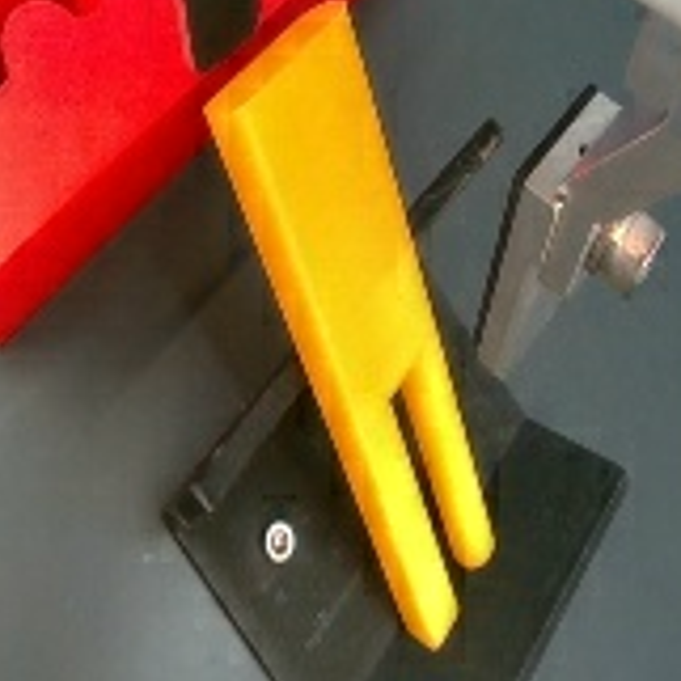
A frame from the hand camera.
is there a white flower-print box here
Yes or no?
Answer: No.
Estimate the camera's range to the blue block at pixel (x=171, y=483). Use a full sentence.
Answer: I don't see any blue block in this image.
